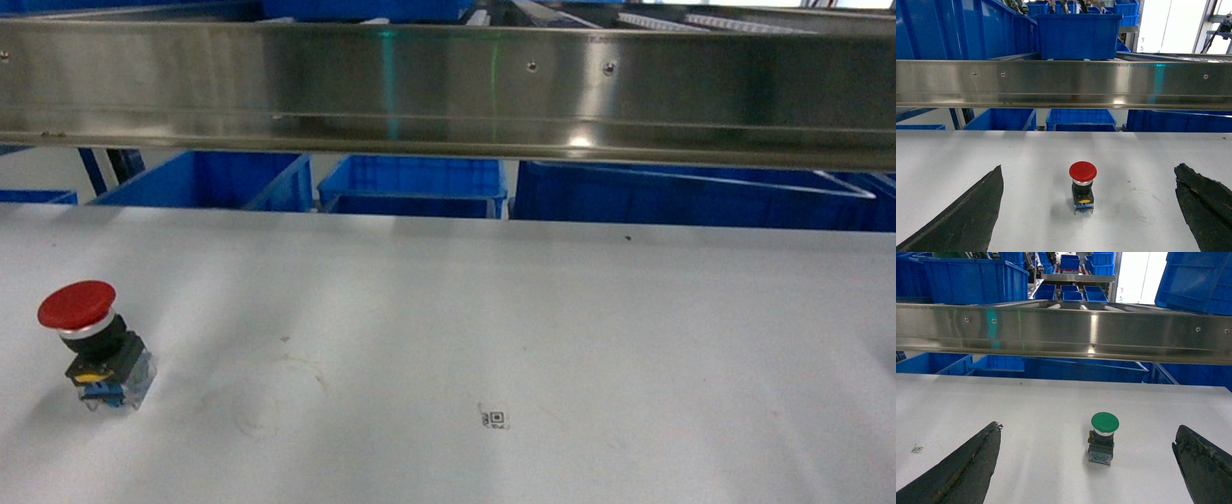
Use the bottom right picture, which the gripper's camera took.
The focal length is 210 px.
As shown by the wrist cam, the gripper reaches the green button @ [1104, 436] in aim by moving down.
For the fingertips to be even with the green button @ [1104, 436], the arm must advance 14.3cm.
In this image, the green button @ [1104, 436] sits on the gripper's right.
